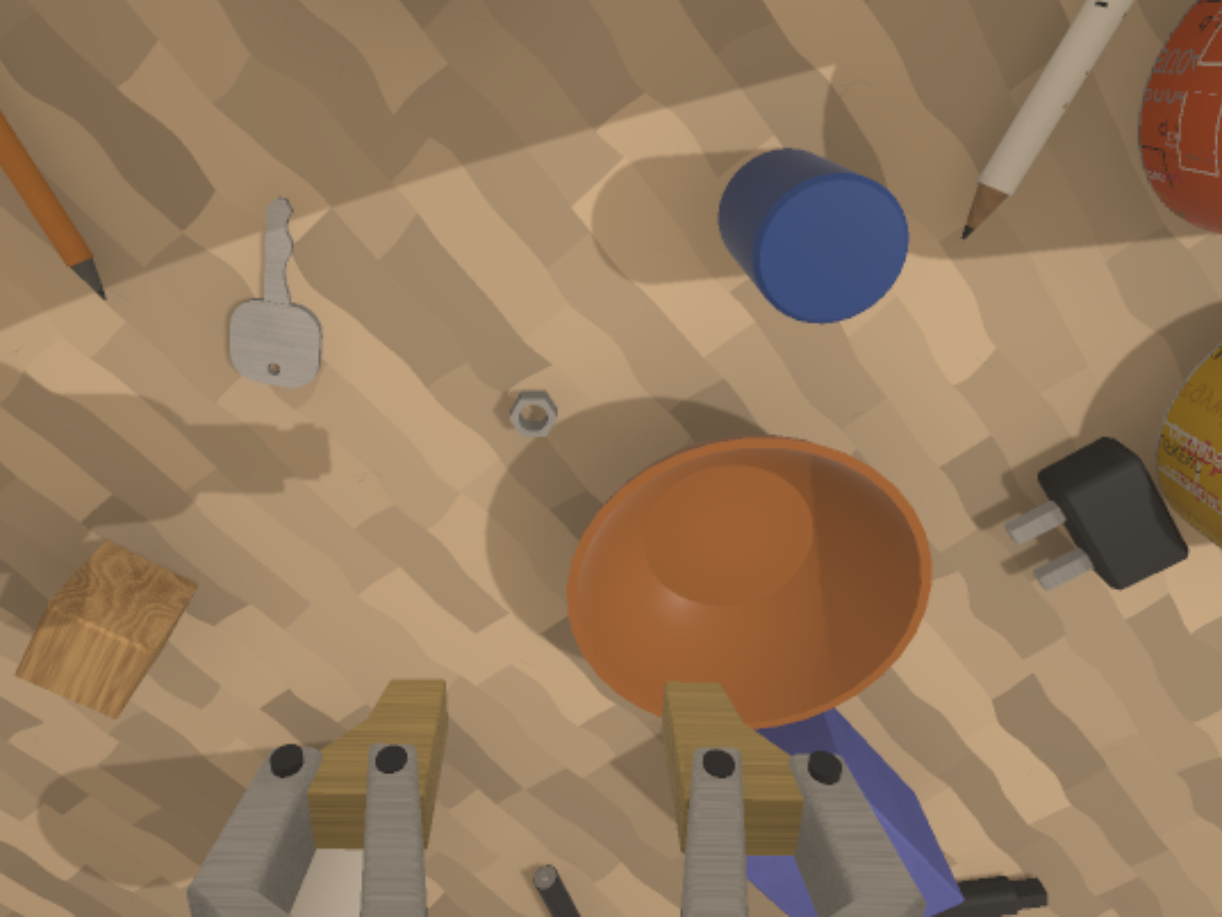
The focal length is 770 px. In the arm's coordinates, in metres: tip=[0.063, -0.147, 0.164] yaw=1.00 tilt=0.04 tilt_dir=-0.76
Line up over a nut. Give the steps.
Nut: at (526, 424)
Where the gripper would land: (559, 405)
Error right in the picture ≈ -0.011 m
Error up in the picture ≈ -0.005 m
Picture right, in the arm's axes = (cos(yaw), sin(yaw)) = (cos(1.00), sin(1.00)) = (0.540, 0.841)
Picture up, in the arm's axes = (-sin(yaw), cos(yaw)) = (-0.841, 0.540)
Move = error right × picture right + error up × picture up = -0.011 × (0.540, 0.841) + (-0.005) × (-0.841, 0.540) = (-0.002, -0.012) m
Target = tip + move = (0.063, -0.147) + (-0.002, -0.012) = (0.061, -0.159) m
Distance to move = √((-0.002)² + (-0.012)²) = 0.012 m
Lined up before moving (within 0.02 m)? 0.012 < 0.02, so yes
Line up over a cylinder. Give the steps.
Cylinder: at (813, 235)
Where the gripper would land: (559, 405)
Error right in the picture ≈ 0.057 m
Error up in the picture ≈ 0.064 m
Picture right, in the arm's axes = (cos(yaw), sin(yaw)) = (cos(1.00), sin(1.00)) = (0.540, 0.841)
Picture up, in the arm's axes = (-sin(yaw), cos(yaw)) = (-0.841, 0.540)
Move = error right × picture right + error up × picture up = 0.057 × (0.540, 0.841) + 0.064 × (-0.841, 0.540) = (-0.023, 0.082) m
Target = tip + move = (0.063, -0.147) + (-0.023, 0.082) = (0.040, -0.065) m
Distance to move = √((-0.023)² + 0.082²) = 0.085 m
Lined up before moving (within 0.02 m)? 0.085 ≥ 0.02, so no
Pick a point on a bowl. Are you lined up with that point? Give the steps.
Bowl: at (749, 579)
Where the gripper would land: (559, 405)
Error right in the picture ≈ 0.063 m
Error up in the picture ≈ -0.062 m
Picture right, in the arm's axes = (cos(yaw), sin(yaw)) = (cos(1.00), sin(1.00)) = (0.540, 0.841)
Picture up, in the arm's axes = (-sin(yaw), cos(yaw)) = (-0.841, 0.540)
Move = error right × picture right + error up × picture up = 0.063 × (0.540, 0.841) + (-0.062) × (-0.841, 0.540) = (0.086, 0.020) m
Target = tip + move = (0.063, -0.147) + (0.086, 0.020) = (0.149, -0.127) m
Distance to move = √(0.086² + 0.020²) = 0.088 m
Lined up (within 0.02 m)? 0.088 ≥ 0.02, so no
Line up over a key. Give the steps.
Key: at (276, 317)
Where the gripper would land: (559, 405)
Error right in the picture ≈ -0.083 m
Error up in the picture ≈ 0.030 m
Picture right, in the arm's axes = (cos(yaw), sin(yaw)) = (cos(1.00), sin(1.00)) = (0.540, 0.841)
Picture up, in the arm's axes = (-sin(yaw), cos(yaw)) = (-0.841, 0.540)
Move = error right × picture right + error up × picture up = -0.083 × (0.540, 0.841) + 0.030 × (-0.841, 0.540) = (-0.070, -0.054) m
Target = tip + move = (0.063, -0.147) + (-0.070, -0.054) = (-0.007, -0.201) m
Distance to move = √((-0.070)² + (-0.054)²) = 0.088 m
Lined up before moving (within 0.02 m)? 0.088 ≥ 0.02, so no
